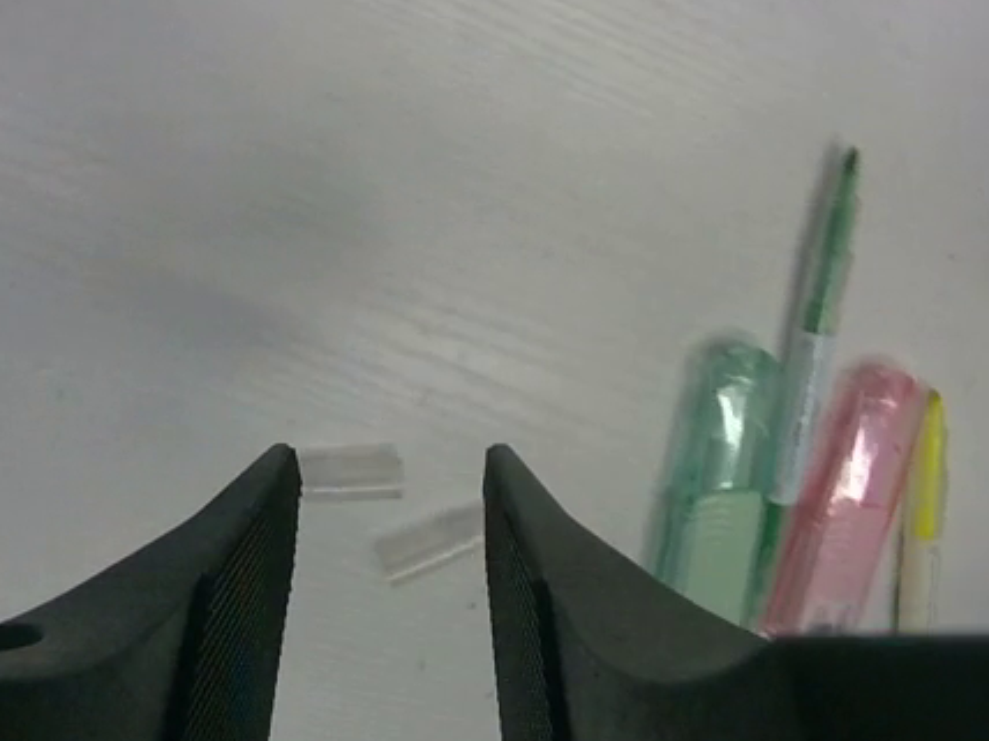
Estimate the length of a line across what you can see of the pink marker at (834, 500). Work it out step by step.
Actual span ≈ 2.5 cm
Endpoints: (804, 491), (890, 519)
Span in pixels = √((890 - 804)² + (519 - 491)²) = 90 px
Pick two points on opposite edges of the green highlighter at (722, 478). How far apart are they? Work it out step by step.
Actual span ≈ 2.4 cm
Endpoints: (671, 470), (765, 485)
Span in pixels = √((765 - 671)² + (485 - 470)²) = 95 px
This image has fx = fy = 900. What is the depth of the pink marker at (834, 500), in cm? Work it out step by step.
Distance = focal length · actual span / span in pixels = 900 · 2.5 / 90 = 25.0 cm
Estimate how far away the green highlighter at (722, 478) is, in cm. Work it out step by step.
Distance = focal length · actual span / span in pixels = 900 · 2.4 / 95 = 22.7 cm
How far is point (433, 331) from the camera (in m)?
0.21
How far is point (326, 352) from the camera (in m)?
0.21
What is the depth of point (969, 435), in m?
0.25
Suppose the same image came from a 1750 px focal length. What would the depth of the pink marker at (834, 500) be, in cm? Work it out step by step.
Distance = focal length · actual span / span in pixels = 1750 · 2.5 / 90 = 48.6 cm
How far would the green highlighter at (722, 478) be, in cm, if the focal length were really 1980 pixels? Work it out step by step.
Distance = focal length · actual span / span in pixels = 1980 · 2.4 / 95 = 50.0 cm
